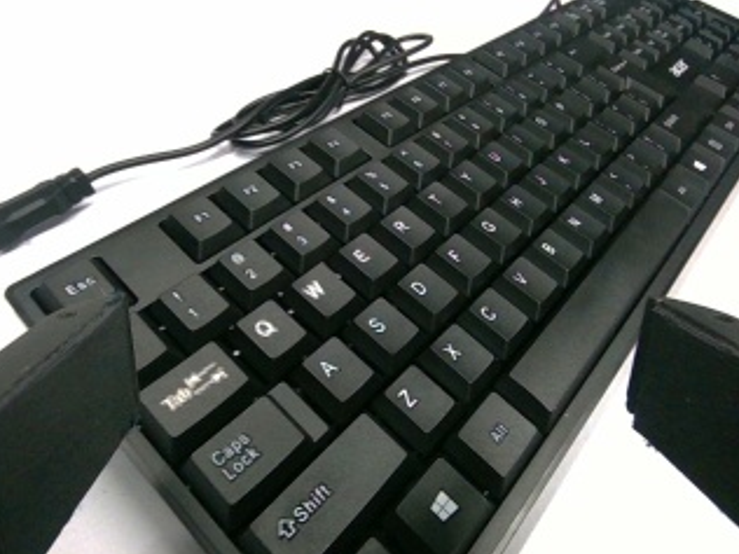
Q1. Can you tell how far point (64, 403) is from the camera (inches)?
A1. approx. 2.6 in

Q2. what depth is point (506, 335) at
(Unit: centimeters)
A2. approx. 14.2 cm

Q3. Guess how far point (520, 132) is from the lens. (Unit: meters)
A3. approx. 0.205 m

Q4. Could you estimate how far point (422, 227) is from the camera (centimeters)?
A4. approx. 16.0 cm

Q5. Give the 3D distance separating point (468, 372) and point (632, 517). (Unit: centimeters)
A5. approx. 5.7 cm

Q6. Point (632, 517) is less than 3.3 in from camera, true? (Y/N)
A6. N

